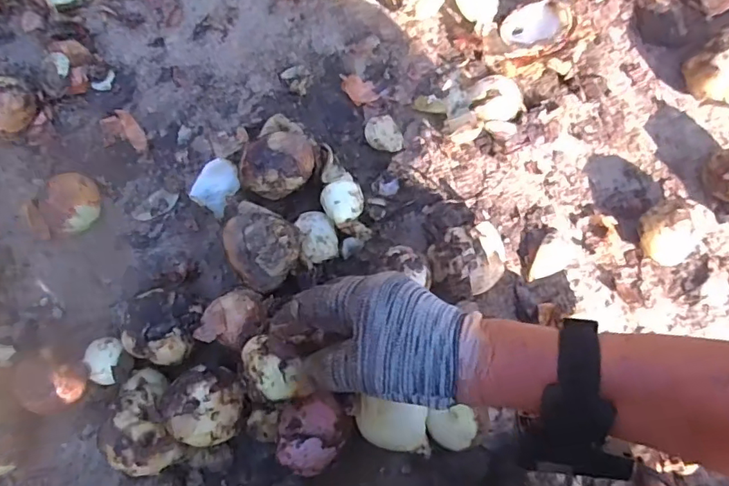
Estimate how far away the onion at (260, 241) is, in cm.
44.7
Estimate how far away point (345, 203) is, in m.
0.457
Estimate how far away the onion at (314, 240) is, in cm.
48.3
